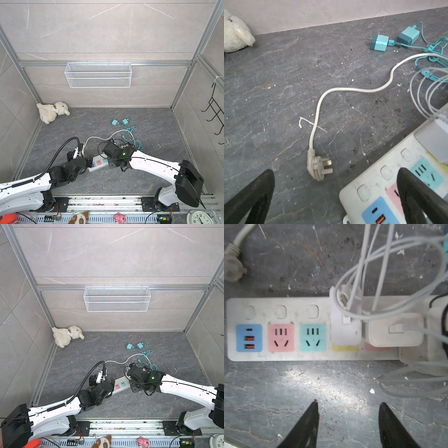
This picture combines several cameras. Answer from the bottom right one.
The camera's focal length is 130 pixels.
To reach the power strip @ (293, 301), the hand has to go left.
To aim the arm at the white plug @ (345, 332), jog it 0.2 cm left and 4.0 cm up.
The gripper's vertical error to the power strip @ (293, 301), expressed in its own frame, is 5.1 cm up.
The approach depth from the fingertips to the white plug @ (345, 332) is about 3.9 cm.
